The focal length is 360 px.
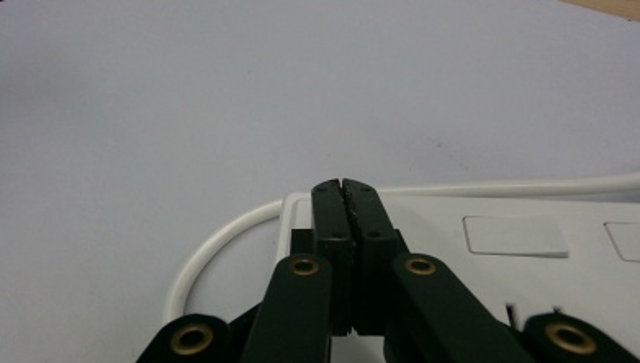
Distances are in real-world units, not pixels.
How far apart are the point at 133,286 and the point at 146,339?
22 millimetres

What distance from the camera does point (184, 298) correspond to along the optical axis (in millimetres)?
127

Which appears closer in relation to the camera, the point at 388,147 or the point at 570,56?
the point at 388,147

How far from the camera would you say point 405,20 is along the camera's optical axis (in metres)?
0.250

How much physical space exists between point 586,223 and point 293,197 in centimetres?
9.1

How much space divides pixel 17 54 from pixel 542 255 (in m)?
0.338

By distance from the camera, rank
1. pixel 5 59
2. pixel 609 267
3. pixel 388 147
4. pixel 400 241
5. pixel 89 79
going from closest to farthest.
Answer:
1. pixel 400 241
2. pixel 609 267
3. pixel 388 147
4. pixel 89 79
5. pixel 5 59

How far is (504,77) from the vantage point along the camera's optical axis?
205mm

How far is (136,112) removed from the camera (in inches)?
7.94

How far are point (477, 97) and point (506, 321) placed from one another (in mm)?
146

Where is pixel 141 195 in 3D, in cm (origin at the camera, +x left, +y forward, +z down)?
(8.3, 16.3, 0.6)

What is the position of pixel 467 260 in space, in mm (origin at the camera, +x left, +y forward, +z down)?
(-44, 107, 24)

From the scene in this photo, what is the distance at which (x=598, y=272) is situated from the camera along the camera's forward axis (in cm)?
10.3

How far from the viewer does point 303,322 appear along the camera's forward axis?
55mm

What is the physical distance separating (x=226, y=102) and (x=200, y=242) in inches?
3.59

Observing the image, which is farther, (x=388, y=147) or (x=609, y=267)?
(x=388, y=147)

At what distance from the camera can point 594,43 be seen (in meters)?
0.221

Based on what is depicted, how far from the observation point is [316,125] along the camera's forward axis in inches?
7.36

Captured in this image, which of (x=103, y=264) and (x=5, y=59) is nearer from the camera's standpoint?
(x=103, y=264)

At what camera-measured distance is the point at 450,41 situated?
230mm

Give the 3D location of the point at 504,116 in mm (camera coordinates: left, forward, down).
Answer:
(-94, 184, -33)

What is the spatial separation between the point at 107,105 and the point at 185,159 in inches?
2.96

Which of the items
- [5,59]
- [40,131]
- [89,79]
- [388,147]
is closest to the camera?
[388,147]
